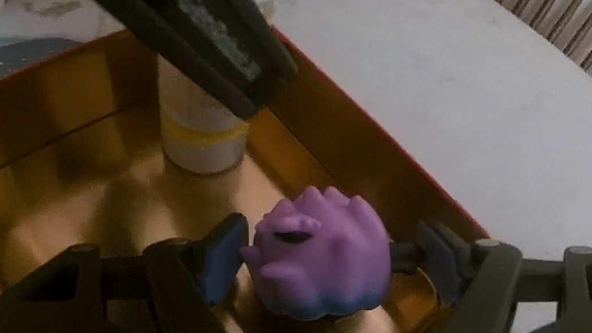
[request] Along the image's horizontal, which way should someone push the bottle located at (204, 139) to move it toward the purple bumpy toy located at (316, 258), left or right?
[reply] right
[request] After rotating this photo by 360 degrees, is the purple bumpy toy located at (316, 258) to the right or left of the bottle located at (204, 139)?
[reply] right
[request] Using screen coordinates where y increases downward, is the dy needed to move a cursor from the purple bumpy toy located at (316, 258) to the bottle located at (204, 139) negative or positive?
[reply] negative
